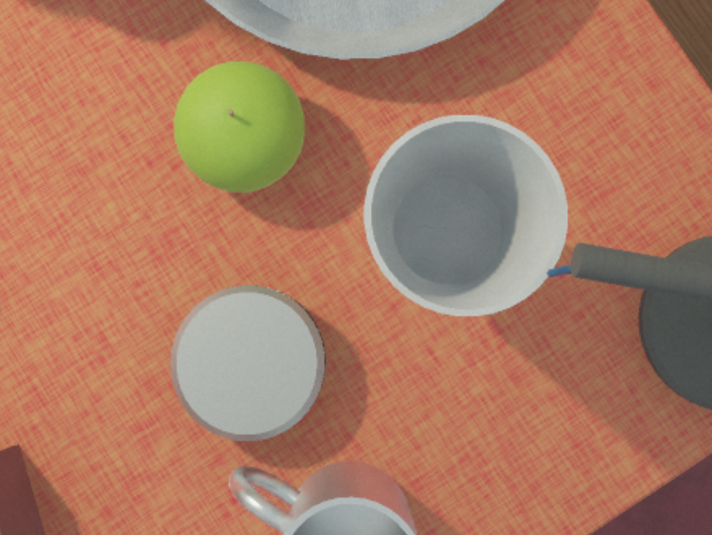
<question>What distance is the can at pixel (x=247, y=362) from the camera at?</question>
<answer>53.6 cm</answer>
<question>Estimate how far from the lens the surface at (x=385, y=31) is.</question>
<answer>57.1 cm</answer>
<question>How far does the camera sit from the surface at (x=545, y=143)?</question>
<answer>57.7 cm</answer>
<question>In this picture, how far from the camera is the surface at (x=55, y=196)?</question>
<answer>57.4 cm</answer>
<question>Kindly provide the distance between the can at pixel (x=247, y=362) and the surface at (x=55, y=196).</question>
<answer>15.6 cm</answer>
